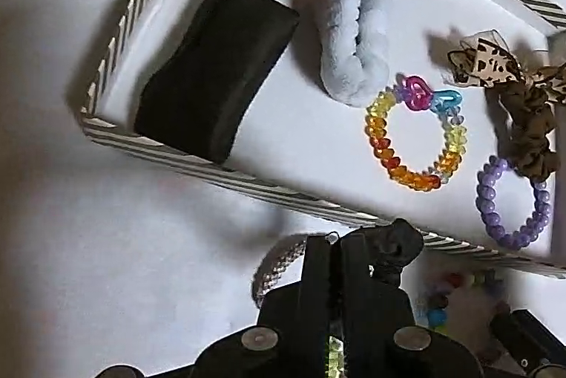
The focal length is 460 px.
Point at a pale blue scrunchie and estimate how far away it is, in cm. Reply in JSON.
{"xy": [356, 27], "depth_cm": 24.2}
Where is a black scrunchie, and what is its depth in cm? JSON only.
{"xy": [397, 238], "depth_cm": 13.6}
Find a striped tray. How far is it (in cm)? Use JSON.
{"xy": [157, 151], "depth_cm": 19.2}
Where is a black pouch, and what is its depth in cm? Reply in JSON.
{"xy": [211, 79], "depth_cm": 20.8}
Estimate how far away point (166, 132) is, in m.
0.20
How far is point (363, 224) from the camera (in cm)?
22.7
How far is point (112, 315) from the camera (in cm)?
18.1
